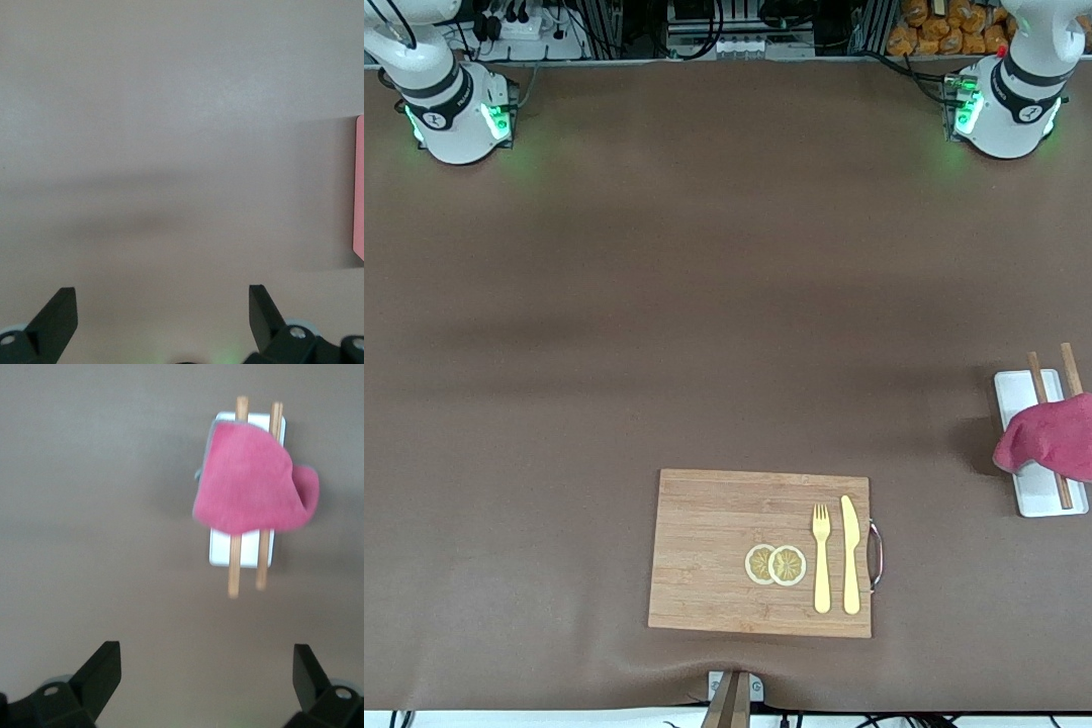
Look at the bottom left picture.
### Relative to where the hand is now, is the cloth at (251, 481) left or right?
I'd say right.

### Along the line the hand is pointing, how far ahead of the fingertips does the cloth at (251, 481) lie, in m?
0.188 metres from the fingertips.

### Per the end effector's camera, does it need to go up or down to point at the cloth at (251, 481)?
Up, toward the cloth at (251, 481).

